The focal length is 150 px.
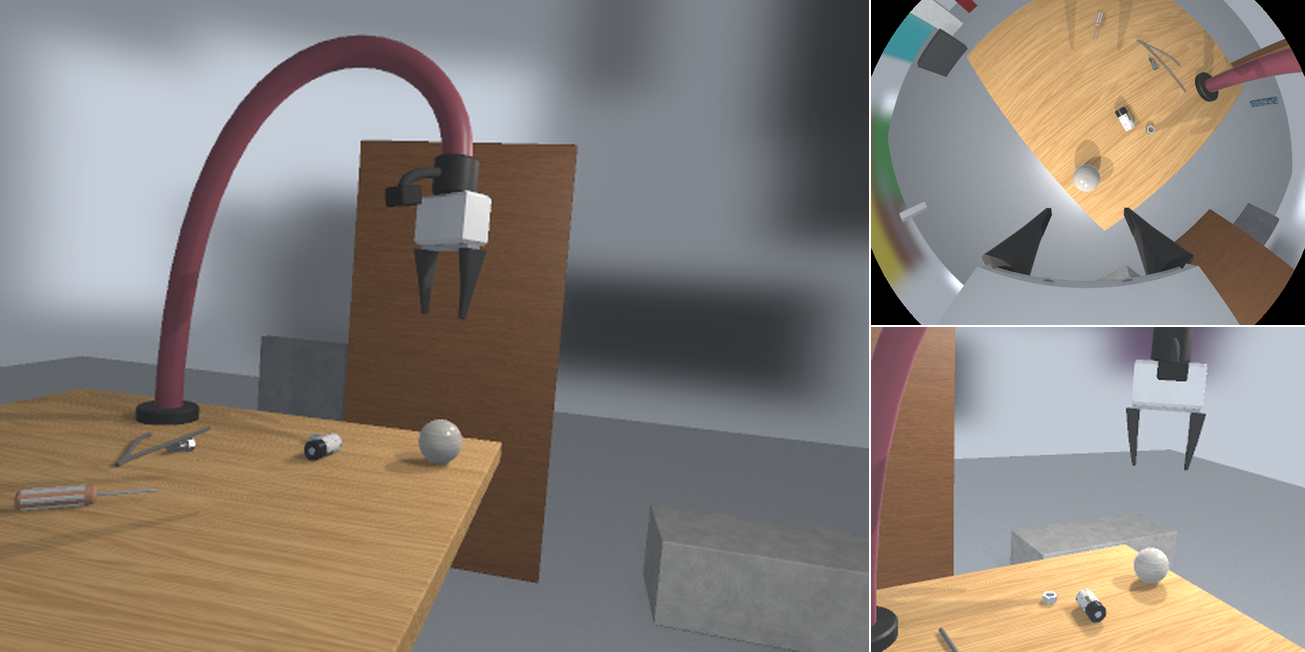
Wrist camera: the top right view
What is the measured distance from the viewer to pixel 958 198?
123.4 cm

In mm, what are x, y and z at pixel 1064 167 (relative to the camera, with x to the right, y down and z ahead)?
(-54, 10, 333)

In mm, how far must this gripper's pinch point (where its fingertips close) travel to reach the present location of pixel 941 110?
2199

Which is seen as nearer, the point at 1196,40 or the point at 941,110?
the point at 1196,40

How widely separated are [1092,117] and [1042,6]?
446 mm

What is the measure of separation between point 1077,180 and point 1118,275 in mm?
1566

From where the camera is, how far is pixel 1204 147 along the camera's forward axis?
1.093 metres

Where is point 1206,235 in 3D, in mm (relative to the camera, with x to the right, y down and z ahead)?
(1176, 731, 969)

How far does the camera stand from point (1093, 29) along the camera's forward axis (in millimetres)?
277

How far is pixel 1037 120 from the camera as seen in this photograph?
318 millimetres

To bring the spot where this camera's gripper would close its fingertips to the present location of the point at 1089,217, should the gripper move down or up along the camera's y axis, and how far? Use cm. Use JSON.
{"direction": "down", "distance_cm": 43.3}

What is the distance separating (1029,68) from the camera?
11.74 inches

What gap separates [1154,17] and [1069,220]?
4.668ft

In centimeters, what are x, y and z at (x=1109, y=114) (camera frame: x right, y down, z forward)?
(5.0, -10.8, 31.3)

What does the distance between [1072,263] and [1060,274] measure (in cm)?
29.2

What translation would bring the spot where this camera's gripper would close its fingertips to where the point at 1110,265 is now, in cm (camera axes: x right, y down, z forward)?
(24.8, 107.0, 115.5)

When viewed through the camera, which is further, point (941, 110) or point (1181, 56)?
point (941, 110)

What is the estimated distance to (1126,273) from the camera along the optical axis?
3.895ft

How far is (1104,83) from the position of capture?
0.303 meters

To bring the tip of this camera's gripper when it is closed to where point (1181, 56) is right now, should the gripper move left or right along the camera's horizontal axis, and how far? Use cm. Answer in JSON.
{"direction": "right", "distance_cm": 27.2}

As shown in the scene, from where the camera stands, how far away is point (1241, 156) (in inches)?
42.83

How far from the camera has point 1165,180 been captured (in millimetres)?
333

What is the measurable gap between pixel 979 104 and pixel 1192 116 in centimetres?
162.0

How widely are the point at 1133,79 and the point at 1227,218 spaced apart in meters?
2.237
